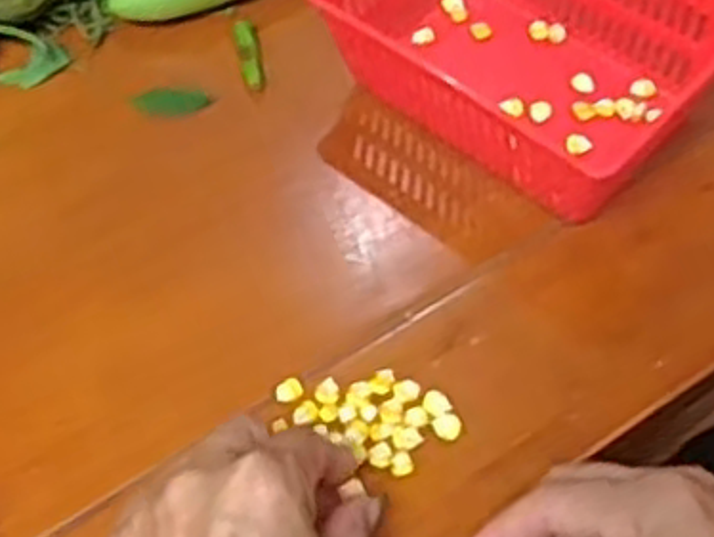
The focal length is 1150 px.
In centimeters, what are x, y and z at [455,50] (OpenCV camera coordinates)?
(4.6, -10.2, 53.6)

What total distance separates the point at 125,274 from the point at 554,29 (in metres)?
0.226

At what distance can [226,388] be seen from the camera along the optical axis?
467 millimetres

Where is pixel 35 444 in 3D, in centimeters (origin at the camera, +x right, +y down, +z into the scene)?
(-12.5, 6.8, 44.9)

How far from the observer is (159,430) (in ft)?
1.504

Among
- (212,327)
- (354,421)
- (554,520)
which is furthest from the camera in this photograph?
(212,327)

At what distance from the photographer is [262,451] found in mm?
340

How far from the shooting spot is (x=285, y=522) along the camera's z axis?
13.00 inches

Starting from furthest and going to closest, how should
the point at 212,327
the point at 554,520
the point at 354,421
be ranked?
the point at 212,327 → the point at 354,421 → the point at 554,520

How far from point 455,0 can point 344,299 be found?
16.5 cm

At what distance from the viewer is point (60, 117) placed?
531 millimetres

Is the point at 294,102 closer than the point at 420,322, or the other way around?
the point at 420,322

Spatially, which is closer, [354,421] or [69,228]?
[354,421]

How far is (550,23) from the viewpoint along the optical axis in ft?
1.743

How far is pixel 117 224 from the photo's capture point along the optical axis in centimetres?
50.4

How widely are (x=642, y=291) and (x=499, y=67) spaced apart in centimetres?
13.1

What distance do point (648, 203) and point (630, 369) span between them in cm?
7.5

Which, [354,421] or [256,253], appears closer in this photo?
[354,421]

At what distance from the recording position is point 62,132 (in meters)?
0.527

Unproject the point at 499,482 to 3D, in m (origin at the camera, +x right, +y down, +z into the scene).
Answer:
(0.051, 0.077, 0.427)

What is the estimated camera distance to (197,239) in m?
0.501

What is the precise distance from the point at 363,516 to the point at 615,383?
0.118 m

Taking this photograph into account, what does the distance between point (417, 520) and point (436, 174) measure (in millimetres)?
153
